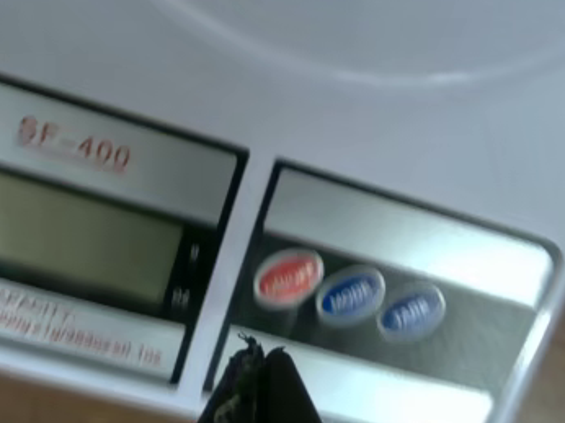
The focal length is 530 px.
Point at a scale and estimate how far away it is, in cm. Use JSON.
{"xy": [288, 110], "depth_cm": 11.0}
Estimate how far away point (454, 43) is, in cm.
10.7
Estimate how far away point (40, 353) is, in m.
0.115
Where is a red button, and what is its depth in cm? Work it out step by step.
Pixel: (291, 278)
Endpoints: (255, 279), (320, 279)
Size in the image = 320 − 255 = 65 px
Physical size ≈ 1.4 cm
Depth = focal length × physical size / size in the image = 530 × 1.4 / 65 = 11.4 cm
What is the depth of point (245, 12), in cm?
10.3
